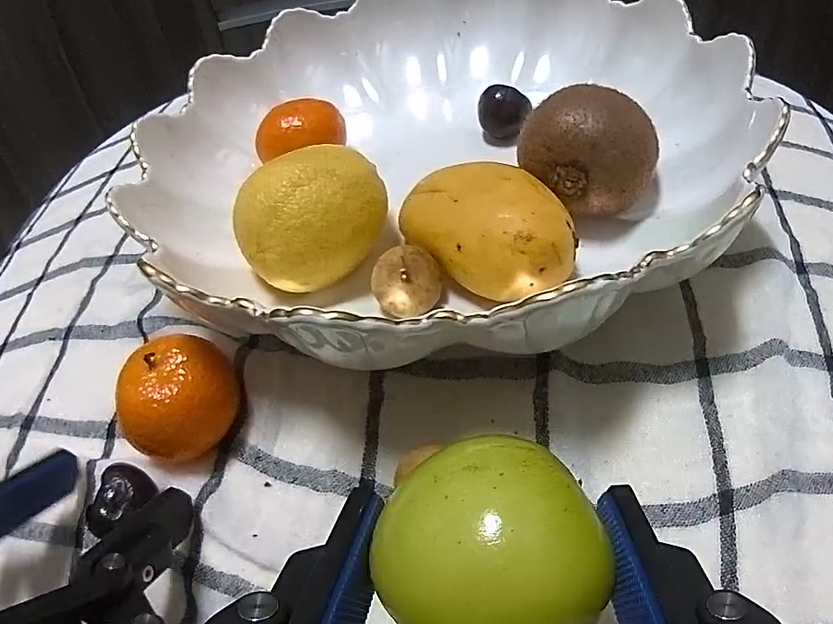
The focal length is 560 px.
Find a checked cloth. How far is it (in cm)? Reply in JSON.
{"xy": [797, 420], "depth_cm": 17.6}
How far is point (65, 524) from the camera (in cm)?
16.7
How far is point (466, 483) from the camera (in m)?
0.097
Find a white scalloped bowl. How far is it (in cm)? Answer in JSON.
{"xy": [738, 203], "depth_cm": 14.1}
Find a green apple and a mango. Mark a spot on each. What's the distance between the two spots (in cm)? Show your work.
Green apple: pixel (493, 552), depth ≈ 8.8 cm
Mango: pixel (488, 230), depth ≈ 18.5 cm
Gap across the image ≈ 7.4 cm
Depth gap = 18.5 − 8.8 = 9.7 cm
Distance = √(gap across the image² + depth gap²) = √(7.4² + 9.7²) = 12.2 cm
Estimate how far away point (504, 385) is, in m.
0.196
